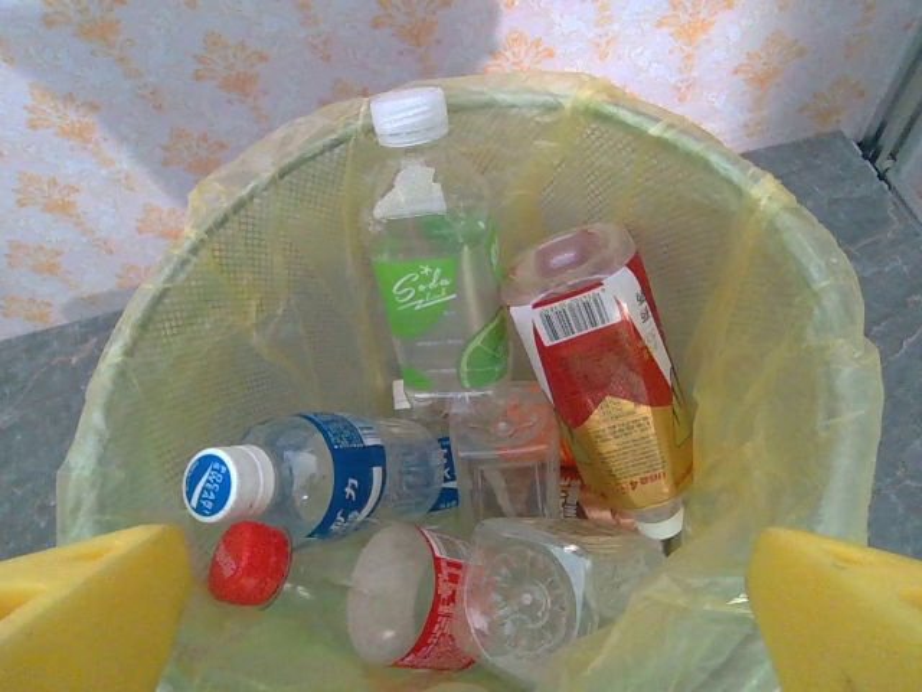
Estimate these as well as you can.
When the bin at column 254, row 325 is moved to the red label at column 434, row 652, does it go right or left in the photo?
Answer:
right
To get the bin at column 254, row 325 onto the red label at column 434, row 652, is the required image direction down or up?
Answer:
down
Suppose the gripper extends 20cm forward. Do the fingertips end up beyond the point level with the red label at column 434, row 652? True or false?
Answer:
True.
